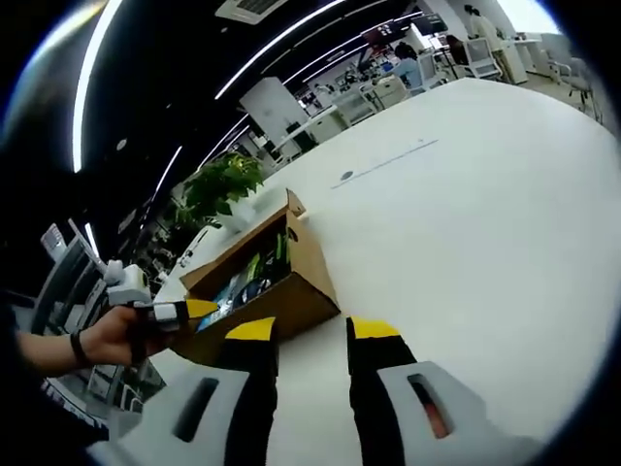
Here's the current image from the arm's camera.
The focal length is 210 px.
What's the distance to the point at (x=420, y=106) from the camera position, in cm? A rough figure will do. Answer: 59 centimeters
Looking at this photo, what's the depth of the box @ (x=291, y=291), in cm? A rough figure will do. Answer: 20 centimeters
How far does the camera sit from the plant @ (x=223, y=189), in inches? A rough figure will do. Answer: 26 inches
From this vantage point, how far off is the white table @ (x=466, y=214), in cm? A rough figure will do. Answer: 21 centimeters
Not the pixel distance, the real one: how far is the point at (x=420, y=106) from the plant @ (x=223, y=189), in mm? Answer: 787 millimeters
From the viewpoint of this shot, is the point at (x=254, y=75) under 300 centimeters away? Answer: No
